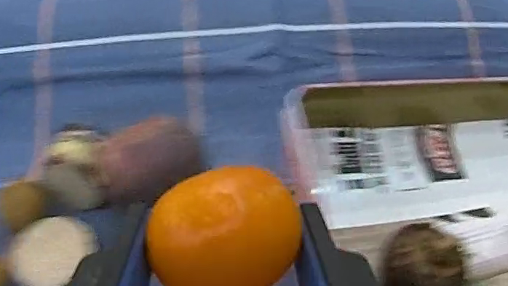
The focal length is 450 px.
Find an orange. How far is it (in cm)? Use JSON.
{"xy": [225, 231], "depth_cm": 9.5}
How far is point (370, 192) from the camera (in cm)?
21.0
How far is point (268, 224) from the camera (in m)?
0.098
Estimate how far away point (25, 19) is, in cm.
25.9
